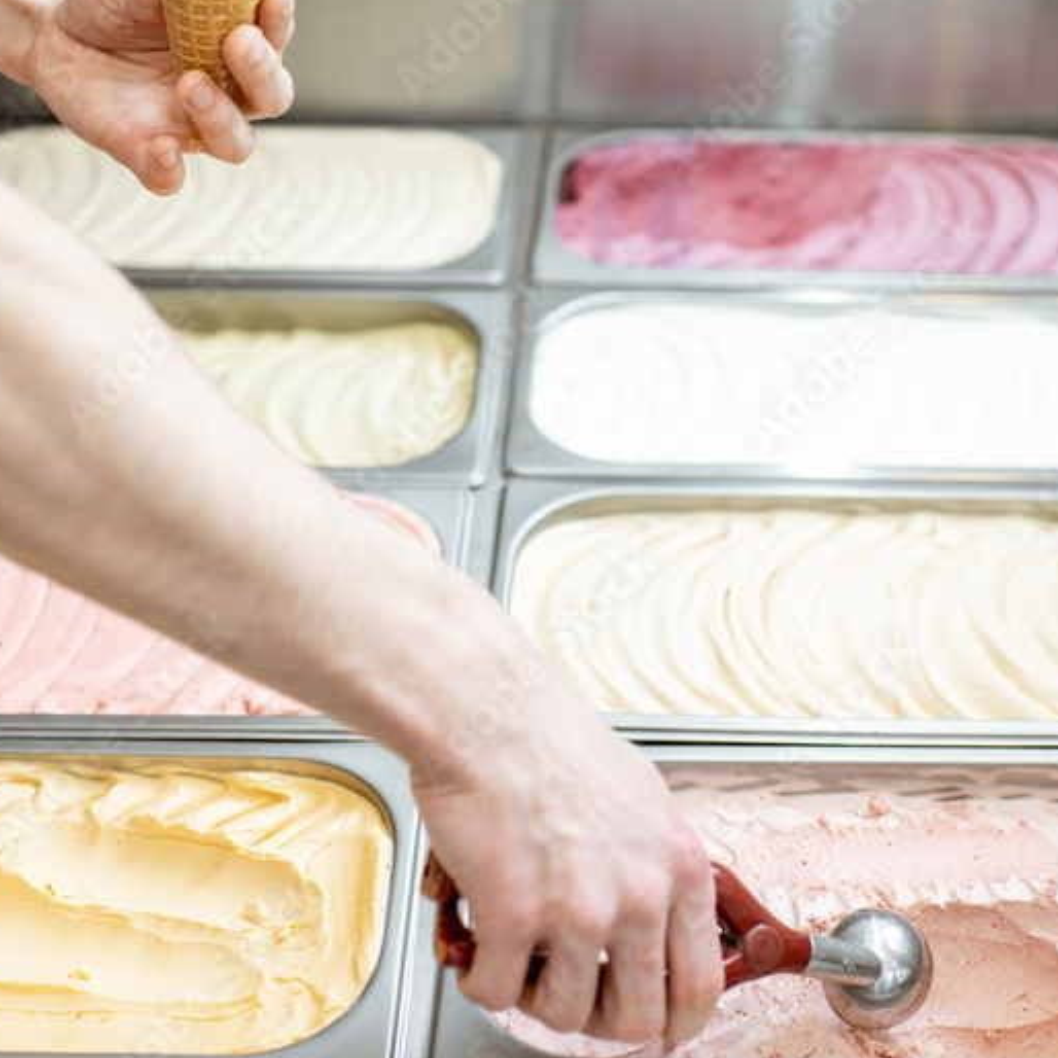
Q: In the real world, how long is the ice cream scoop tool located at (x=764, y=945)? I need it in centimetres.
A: I'd guess 18.9 centimetres.
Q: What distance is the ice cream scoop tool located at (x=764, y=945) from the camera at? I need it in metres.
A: 0.785 metres, roughly.
